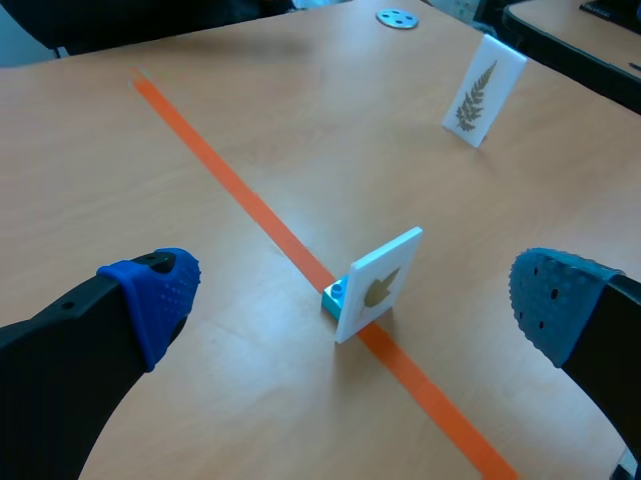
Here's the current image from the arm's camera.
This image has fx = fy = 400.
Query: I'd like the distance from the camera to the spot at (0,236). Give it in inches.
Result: 12.7
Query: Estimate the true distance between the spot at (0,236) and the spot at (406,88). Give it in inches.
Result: 19.3
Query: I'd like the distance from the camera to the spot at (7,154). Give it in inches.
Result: 14.9
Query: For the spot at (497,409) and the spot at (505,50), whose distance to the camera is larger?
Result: spot at (505,50)
